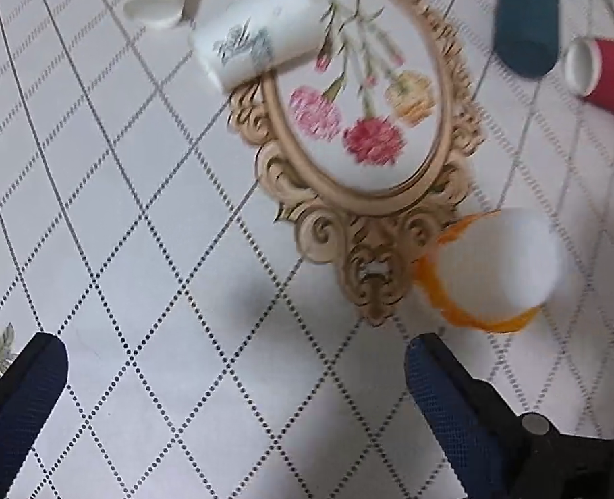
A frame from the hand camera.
the table at column 110, row 188 range from camera = 0.287 m
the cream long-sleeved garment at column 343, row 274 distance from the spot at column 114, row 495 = Not in this picture
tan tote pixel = No tan tote visible
estimated depth of the spot at column 559, row 88 = 0.348 m
distance camera to the spot at column 44, row 252 = 0.272 m
the dark teal cup z-depth = 0.294 m
